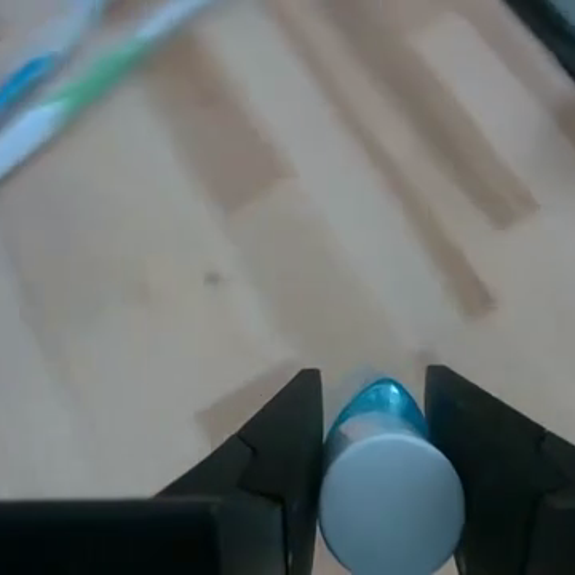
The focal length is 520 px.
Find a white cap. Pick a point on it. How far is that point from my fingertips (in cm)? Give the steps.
Where the fingertips would meet: pixel (377, 382), depth ~ 11.0 cm
White cap: pixel (392, 497), depth ~ 7.7 cm
Forward = object depth - fingertip depth = 7.7 - 11.0 = -3.3 cm
Right of the fingertips ~ -0.1 cm
Down from the fingertips ~ 1.1 cm
Straight-line distance = sqrt(forward**2 + right**2 + down**2) = sqrt((-3.3)**2 + (-0.1)**2 + 1.1**2) = 3.5 cm
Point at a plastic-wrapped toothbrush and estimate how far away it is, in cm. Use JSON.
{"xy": [23, 138], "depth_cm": 24.6}
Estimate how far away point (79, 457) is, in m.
0.210
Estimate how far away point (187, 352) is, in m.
0.220
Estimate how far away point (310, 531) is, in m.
0.081
